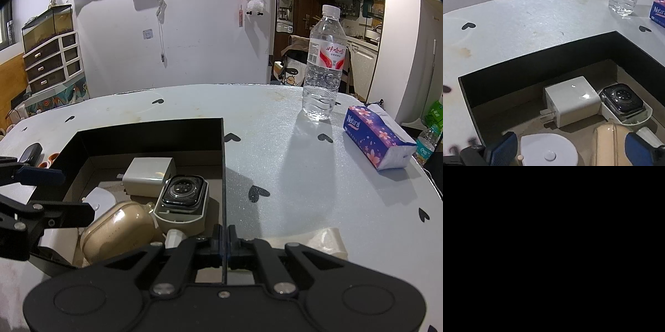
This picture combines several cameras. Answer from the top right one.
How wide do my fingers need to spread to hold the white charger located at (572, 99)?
Roughly 0.064 m
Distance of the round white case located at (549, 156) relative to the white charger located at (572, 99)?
Roughly 0.067 m
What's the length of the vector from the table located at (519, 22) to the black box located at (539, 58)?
Roughly 0.203 m
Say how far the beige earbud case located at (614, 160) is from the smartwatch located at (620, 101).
Roughly 0.080 m
